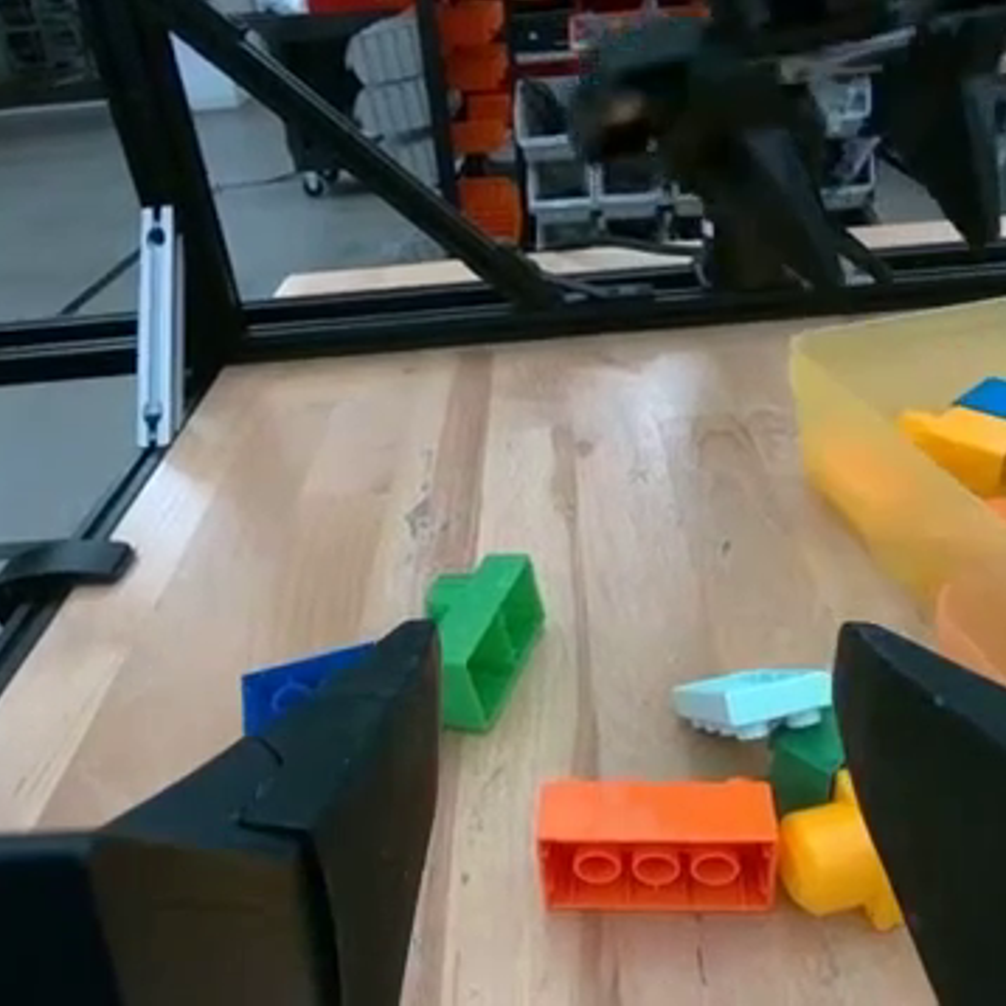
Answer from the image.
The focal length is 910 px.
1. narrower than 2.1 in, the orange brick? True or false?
True.
